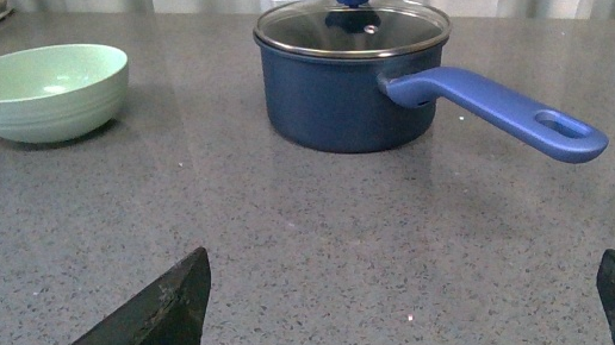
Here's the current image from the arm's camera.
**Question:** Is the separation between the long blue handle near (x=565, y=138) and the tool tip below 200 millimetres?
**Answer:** Yes

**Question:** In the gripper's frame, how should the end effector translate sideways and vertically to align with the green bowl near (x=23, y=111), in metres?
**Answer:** 0.264 left, 0.081 down

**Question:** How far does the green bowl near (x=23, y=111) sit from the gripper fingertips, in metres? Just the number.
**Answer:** 0.374

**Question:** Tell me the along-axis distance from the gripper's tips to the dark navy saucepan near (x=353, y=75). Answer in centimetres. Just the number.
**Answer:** 26.0

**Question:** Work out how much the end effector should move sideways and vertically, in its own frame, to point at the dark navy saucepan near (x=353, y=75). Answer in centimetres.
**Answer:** 1.1 left, 5.6 down

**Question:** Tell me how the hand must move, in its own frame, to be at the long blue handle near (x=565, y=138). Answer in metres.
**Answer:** 0.091 right, 0.036 down, 0.123 forward

